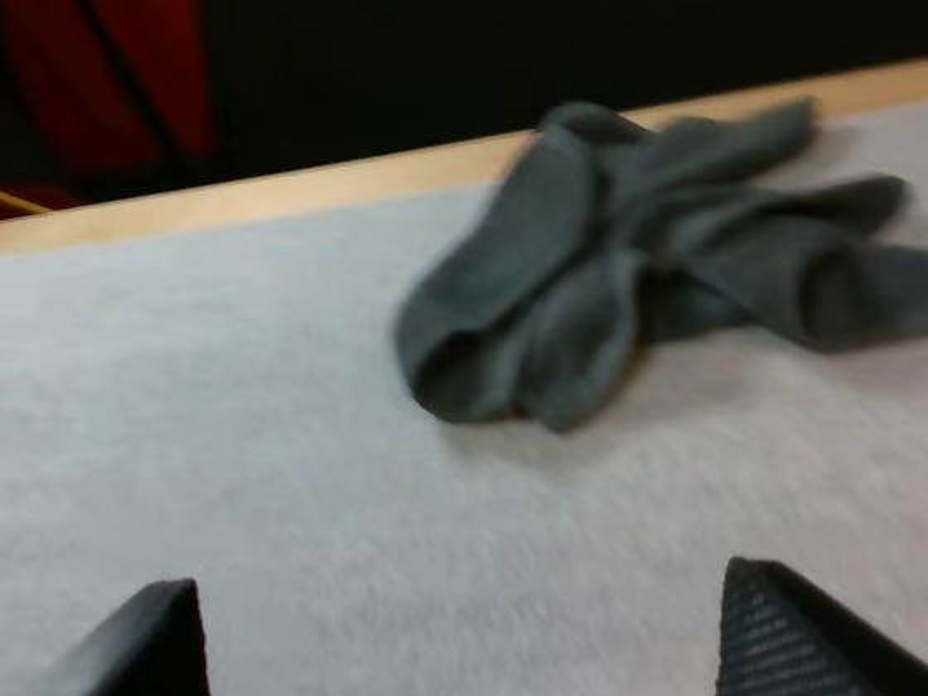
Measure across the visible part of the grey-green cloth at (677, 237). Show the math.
Physical size ~ 29.0 cm
Edges: (401, 312), (895, 178)
Size in the image = sqrt((895 - 401)**2 + (312 - 178)**2) = 512 px
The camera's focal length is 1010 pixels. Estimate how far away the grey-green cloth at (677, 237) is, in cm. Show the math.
Depth = focal length * physical size / size in the image = 1010 * 29.0 / 512 = 57.2 cm
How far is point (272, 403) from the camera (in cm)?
64.7
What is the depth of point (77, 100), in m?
1.411
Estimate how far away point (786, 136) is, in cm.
63.3
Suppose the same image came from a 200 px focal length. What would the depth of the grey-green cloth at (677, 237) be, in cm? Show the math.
Depth = focal length * physical size / size in the image = 200 * 29.0 / 512 = 11.3 cm
